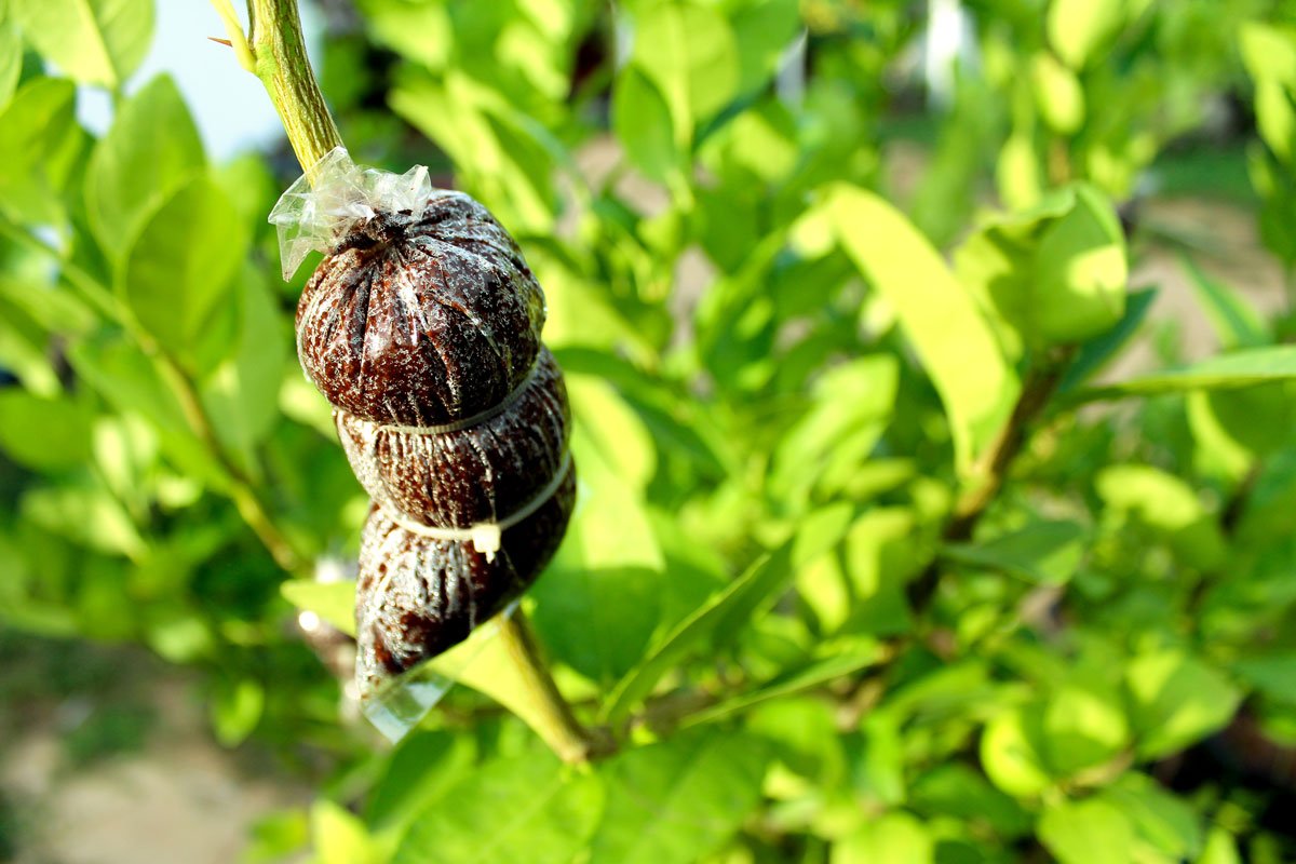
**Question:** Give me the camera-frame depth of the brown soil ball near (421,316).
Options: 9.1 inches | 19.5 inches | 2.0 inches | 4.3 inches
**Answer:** 9.1 inches

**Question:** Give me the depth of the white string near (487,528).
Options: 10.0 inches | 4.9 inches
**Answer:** 10.0 inches

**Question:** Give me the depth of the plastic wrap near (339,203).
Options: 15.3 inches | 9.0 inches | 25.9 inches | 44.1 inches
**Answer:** 9.0 inches

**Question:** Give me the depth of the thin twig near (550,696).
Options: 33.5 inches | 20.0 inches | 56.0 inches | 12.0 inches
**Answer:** 12.0 inches

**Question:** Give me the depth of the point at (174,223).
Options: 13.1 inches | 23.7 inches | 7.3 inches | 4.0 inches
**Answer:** 13.1 inches

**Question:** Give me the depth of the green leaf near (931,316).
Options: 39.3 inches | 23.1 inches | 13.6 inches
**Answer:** 13.6 inches

